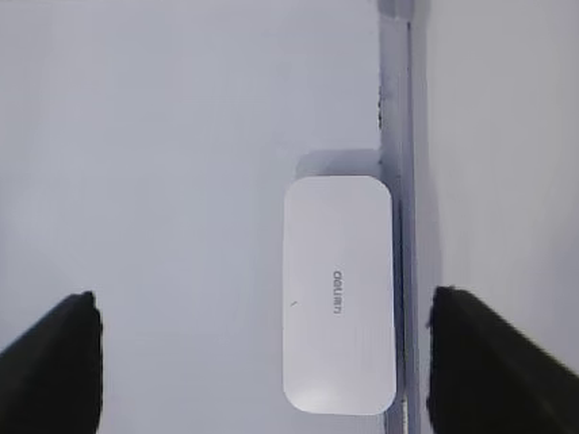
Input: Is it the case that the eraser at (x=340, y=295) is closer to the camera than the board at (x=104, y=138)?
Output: Yep
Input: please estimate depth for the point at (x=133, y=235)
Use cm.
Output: 41.6 cm
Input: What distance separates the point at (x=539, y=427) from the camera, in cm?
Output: 8.0 cm
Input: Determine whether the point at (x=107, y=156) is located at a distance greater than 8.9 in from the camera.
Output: Yep
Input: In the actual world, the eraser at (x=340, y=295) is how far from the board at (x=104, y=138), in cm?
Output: 18.4 cm
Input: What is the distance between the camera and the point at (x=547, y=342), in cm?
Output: 38.9 cm
